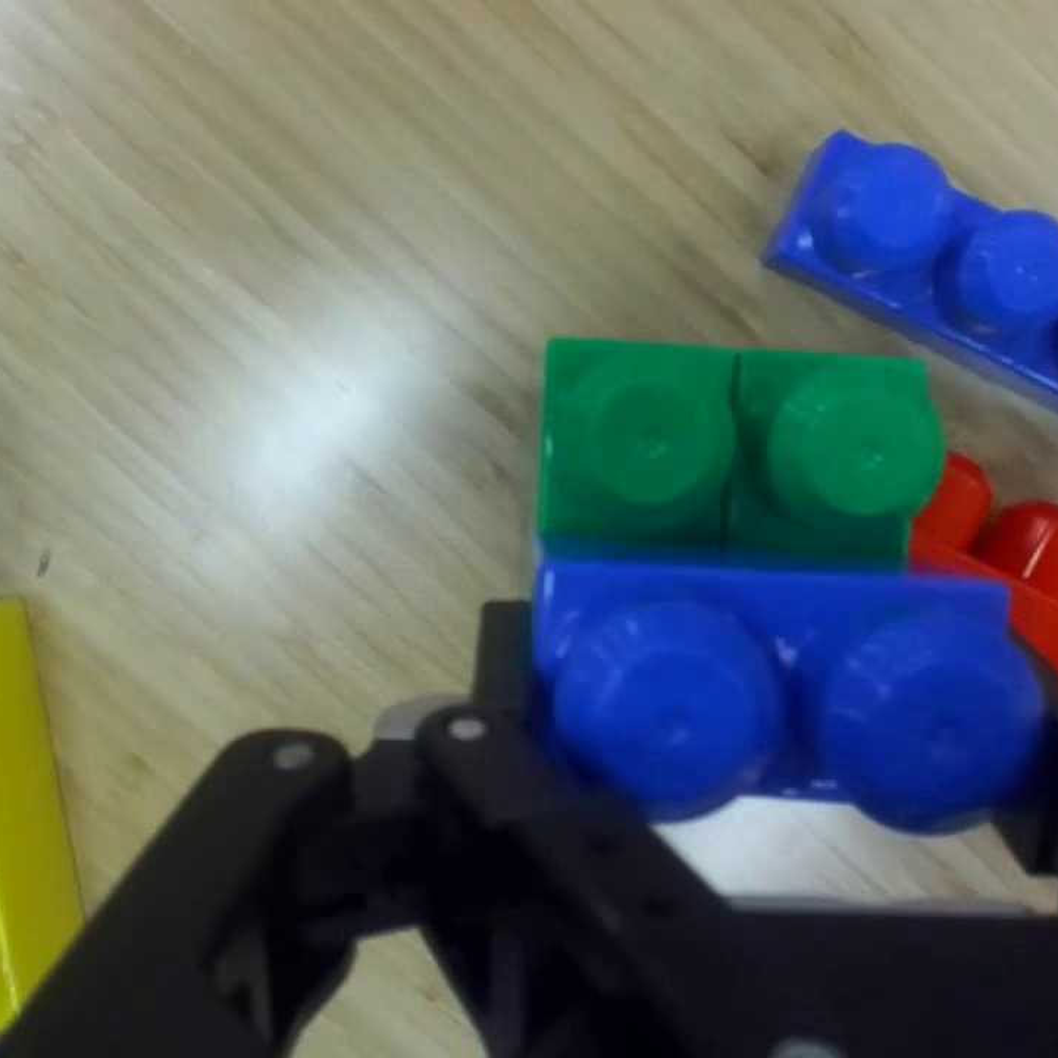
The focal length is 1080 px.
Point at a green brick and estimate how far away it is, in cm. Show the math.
Pixel: (637, 398)
Edge pixels: (542, 439), (733, 447)
Size in pixels = √((733 - 542)² + (447 - 439)²) = 191 px
Real size ≈ 2.9 cm
Depth = focal length × real size / size in pixels = 1080 × 2.9 / 191 = 16.4 cm
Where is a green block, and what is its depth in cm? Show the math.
Pixel: (839, 423)
Edge pixels: (741, 452), (944, 465)
Size in pixels = √((944 - 741)² + (465 - 452)²) = 203 px
Real size ≈ 3.0 cm
Depth = focal length × real size / size in pixels = 1080 × 3.0 / 203 = 16.0 cm
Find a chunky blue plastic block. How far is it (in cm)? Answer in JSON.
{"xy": [963, 274], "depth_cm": 23.5}
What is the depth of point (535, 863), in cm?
9.2
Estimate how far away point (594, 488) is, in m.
0.162
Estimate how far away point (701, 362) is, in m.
0.168
